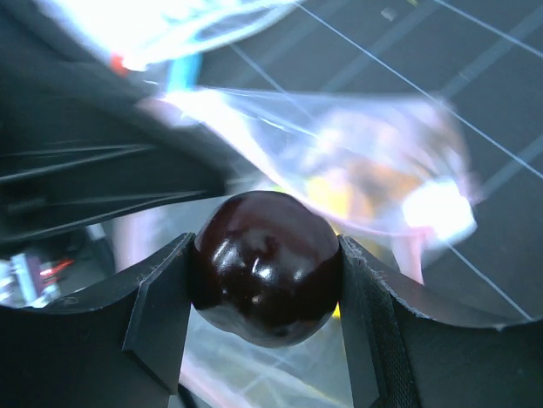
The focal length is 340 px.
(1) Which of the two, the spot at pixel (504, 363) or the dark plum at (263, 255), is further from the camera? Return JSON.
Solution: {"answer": "dark plum at (263, 255)"}
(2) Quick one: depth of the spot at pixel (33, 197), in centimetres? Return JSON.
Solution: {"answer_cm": 11.7}
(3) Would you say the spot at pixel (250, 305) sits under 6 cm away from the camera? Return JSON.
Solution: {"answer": false}
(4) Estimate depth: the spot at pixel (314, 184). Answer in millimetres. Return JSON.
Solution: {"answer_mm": 377}
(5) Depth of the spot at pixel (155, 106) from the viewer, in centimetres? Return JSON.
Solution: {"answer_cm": 12.2}
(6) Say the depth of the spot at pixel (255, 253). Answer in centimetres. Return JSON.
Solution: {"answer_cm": 11.7}
